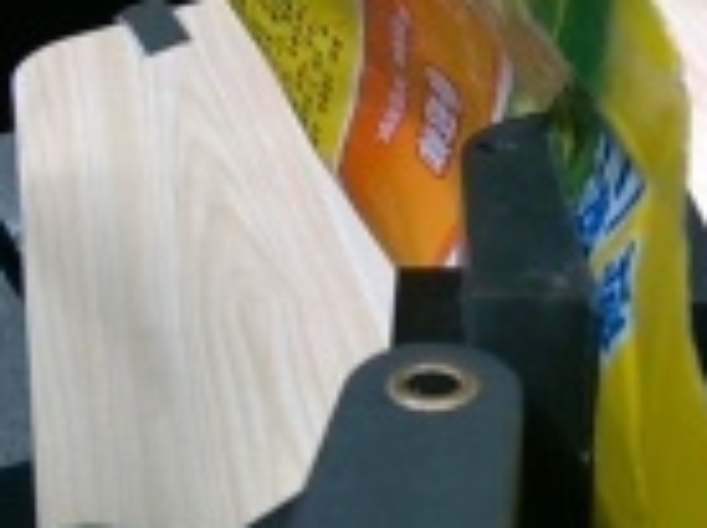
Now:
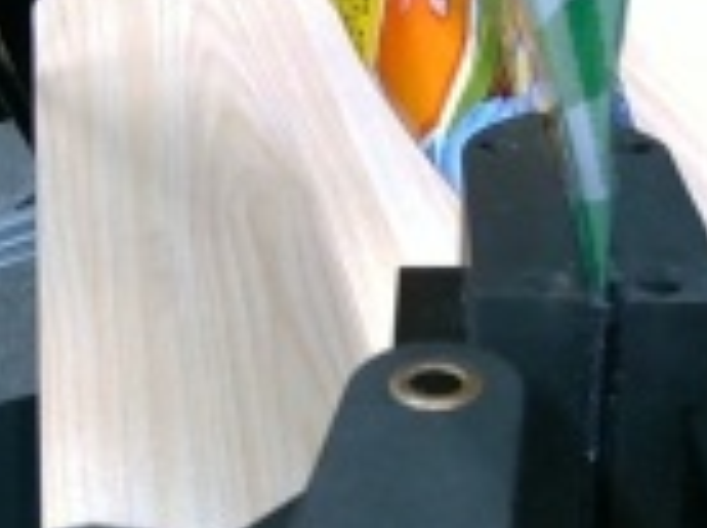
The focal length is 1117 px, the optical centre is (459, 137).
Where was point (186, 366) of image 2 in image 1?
[183, 473]
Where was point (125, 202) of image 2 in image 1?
[115, 296]
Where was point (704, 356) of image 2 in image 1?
on the gripper
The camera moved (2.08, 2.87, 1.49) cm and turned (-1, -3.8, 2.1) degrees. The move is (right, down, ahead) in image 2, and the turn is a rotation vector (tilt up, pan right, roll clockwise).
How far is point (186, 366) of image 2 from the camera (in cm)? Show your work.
Same point in image 1: (183, 473)
Lens distortion: small
Without the rotation = (183, 473) rotated by (1, 3.8, -2.1) degrees = (273, 456)
Parallax in y = 456 - 366 = 90 px
Pixels from centre = 456 - 137 = 319 px
Depth = (focal length * move down - pixels from centre * move ahead) / parallax = (1117 * 2.87 - 319 * 1.49) / 90 = (3205.79 - 475.31) / 90 = 2730.48 / 90 = 30.3 cm
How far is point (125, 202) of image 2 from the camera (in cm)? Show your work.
Same point in image 1: (115, 296)
Lens distortion: small
Without the rotation = (115, 296) rotated by (1, 3.8, -2.1) degrees = (201, 284)
Parallax in y = 284 - 202 = 82 px
Pixels from centre = 284 - 137 = 147 px
Depth = (focal length * move down - pixels from centre * move ahead) / parallax = (1117 * 2.87 - 147 * 1.49) / 82 = (3205.79 - 219.03) / 82 = 2986.76 / 82 = 36.4 cm
